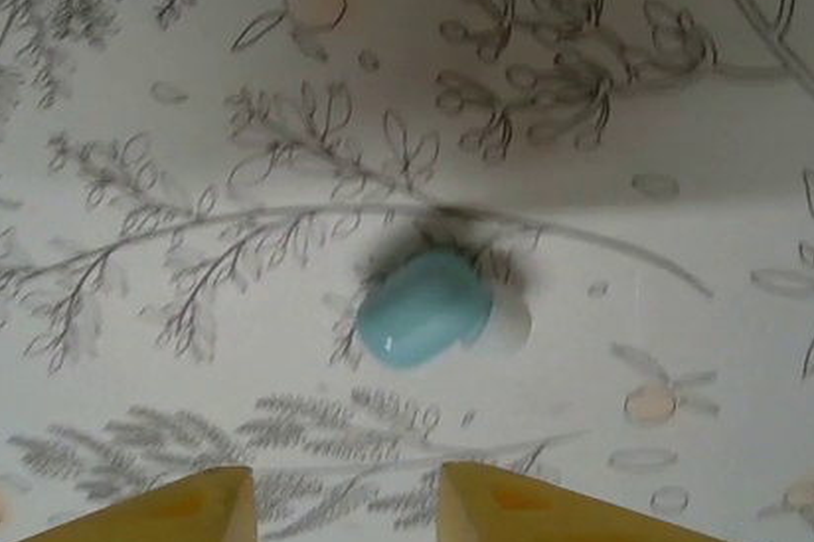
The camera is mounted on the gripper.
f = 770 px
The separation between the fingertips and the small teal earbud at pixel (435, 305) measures 3.6 cm.
